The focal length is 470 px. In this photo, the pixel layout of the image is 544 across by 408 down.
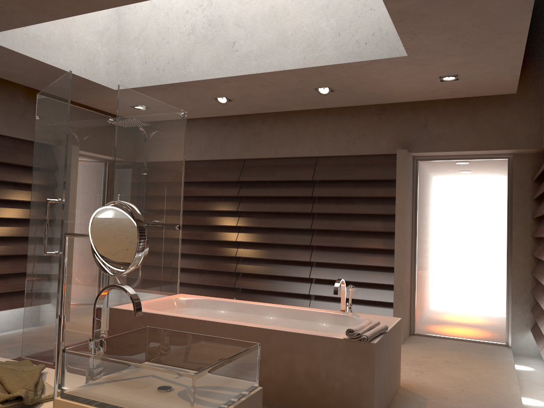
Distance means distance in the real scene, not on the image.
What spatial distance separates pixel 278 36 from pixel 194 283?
3.43 metres

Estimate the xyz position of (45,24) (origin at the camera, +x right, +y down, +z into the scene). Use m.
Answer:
(-1.97, -1.56, 4.09)

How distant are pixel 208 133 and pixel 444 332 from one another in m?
3.74

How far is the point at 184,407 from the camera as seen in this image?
1052 mm

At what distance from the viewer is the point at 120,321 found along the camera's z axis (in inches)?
137

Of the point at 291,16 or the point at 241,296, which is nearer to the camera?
the point at 291,16

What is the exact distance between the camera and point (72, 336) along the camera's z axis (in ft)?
14.3

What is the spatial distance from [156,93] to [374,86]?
223cm

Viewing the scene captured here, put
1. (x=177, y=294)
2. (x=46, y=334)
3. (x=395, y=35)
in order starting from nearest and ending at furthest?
(x=46, y=334)
(x=395, y=35)
(x=177, y=294)

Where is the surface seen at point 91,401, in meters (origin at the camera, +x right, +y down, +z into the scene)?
(-0.45, 0.49, 1.17)

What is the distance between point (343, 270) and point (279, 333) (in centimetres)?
249

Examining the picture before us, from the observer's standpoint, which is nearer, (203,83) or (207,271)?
(203,83)

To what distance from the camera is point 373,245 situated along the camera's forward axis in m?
5.16

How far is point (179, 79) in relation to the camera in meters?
4.52

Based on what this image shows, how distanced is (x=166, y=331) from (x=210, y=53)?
344 cm

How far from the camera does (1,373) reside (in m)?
1.48

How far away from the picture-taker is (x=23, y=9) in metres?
3.06

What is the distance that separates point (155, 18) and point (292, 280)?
3.22 metres

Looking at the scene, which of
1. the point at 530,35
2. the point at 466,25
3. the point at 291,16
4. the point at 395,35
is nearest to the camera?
the point at 466,25

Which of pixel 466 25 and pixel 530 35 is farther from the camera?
pixel 530 35

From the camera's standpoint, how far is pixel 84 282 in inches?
176

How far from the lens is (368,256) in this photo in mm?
5207

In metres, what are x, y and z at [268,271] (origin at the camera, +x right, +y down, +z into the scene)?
(-0.05, 0.81, 5.67)
